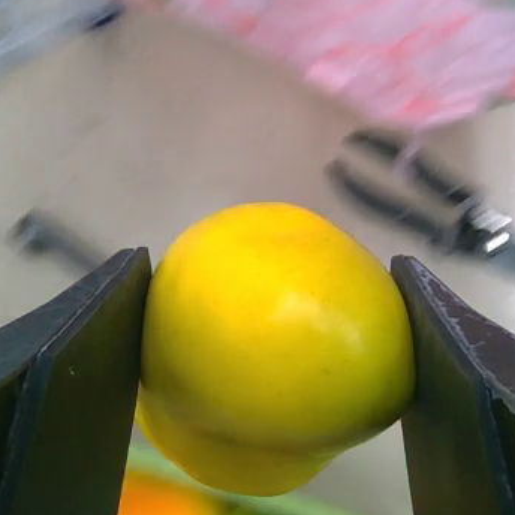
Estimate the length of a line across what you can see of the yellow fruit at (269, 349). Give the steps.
True size ≈ 5.0 cm
Endpoints: (144, 341), (412, 359)
Size in the image = sqrt((412 - 144)^2 + (359 - 341)^2) = 269 px
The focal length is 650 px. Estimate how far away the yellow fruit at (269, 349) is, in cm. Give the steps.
Depth = focal length * true size / size in the image = 650 * 5.0 / 269 = 12.1 cm
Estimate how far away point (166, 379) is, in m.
0.118
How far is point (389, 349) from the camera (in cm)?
11.4
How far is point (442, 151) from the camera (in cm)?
47.8
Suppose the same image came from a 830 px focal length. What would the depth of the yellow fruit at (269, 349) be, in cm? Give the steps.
Depth = focal length * true size / size in the image = 830 * 5.0 / 269 = 15.4 cm
